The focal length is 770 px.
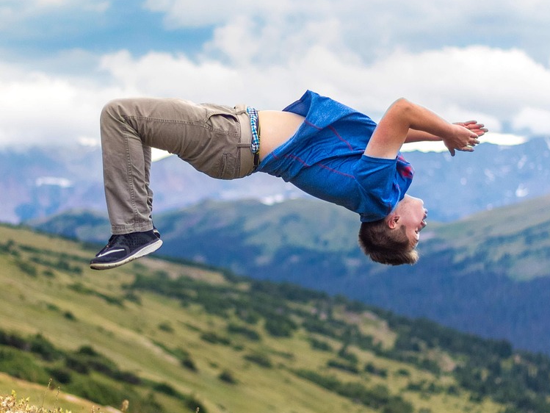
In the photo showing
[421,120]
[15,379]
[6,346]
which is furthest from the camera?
[6,346]

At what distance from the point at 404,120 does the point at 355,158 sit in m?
0.85

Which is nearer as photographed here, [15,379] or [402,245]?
[402,245]

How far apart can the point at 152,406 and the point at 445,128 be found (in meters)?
70.5

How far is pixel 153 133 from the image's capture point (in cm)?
1046

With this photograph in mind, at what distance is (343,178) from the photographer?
10.2 m

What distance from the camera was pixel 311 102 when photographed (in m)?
10.9

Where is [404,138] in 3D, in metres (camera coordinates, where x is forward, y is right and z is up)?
(10.31, 1.74, 0.91)

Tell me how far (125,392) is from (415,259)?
71956 millimetres

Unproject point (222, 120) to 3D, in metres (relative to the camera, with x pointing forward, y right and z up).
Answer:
(10.49, -0.71, 1.17)

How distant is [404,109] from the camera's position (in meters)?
9.85

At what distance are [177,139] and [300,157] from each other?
1684 mm

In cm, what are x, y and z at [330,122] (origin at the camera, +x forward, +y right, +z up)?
(1044, 75, 114)

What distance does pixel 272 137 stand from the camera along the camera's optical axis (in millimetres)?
10658

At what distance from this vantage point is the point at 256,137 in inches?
416

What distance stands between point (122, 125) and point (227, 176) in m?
1.73

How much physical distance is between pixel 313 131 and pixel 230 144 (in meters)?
1.13

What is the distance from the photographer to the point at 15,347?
7125cm

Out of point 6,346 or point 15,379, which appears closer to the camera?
point 15,379

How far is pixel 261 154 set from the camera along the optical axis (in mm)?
10589

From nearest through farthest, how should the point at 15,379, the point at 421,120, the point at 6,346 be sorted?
the point at 421,120 → the point at 15,379 → the point at 6,346

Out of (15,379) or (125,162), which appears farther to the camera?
(15,379)

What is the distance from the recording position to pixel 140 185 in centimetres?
1076
